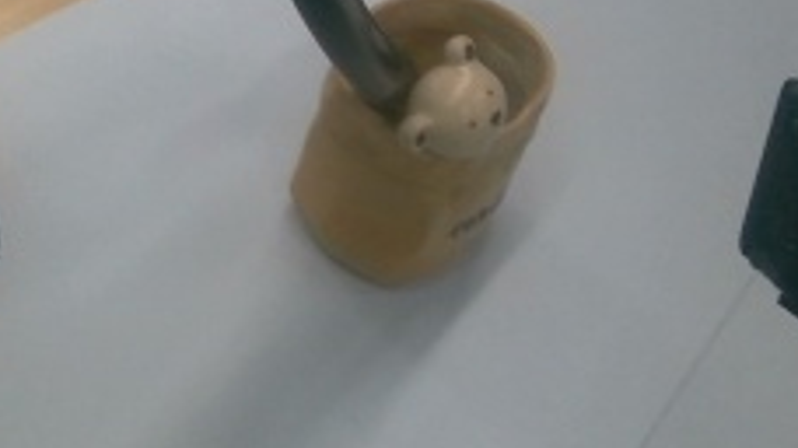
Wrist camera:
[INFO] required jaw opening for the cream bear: 2.5 centimetres.
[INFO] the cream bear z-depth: 20.7 centimetres.
